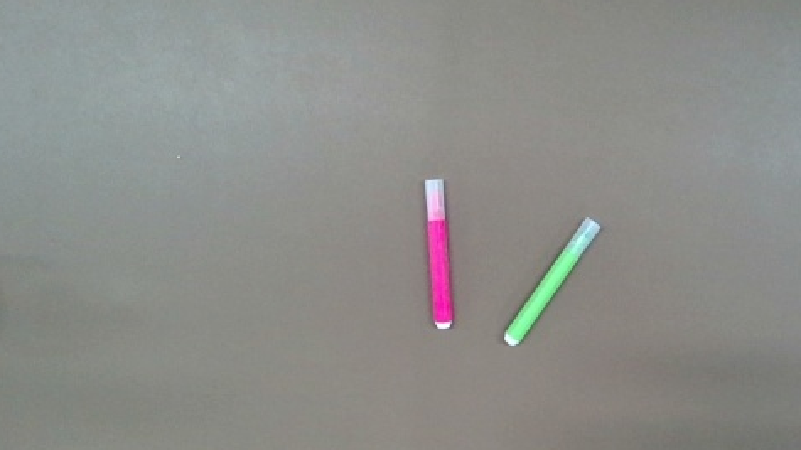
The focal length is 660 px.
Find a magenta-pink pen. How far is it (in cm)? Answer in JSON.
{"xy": [439, 253], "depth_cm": 57.9}
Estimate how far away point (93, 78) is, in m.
0.562
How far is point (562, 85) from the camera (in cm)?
56.2
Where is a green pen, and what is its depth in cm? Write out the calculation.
Pixel: (550, 282)
Endpoints: (507, 344), (594, 222)
Span in the image = sqrt((594 - 507)^2 + (344 - 222)^2) = 150 px
Real span ≈ 13.4 cm
Distance = focal length * real span / span in the image = 660 * 13.4 / 150 = 59.0 cm
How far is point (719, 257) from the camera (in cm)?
58.8
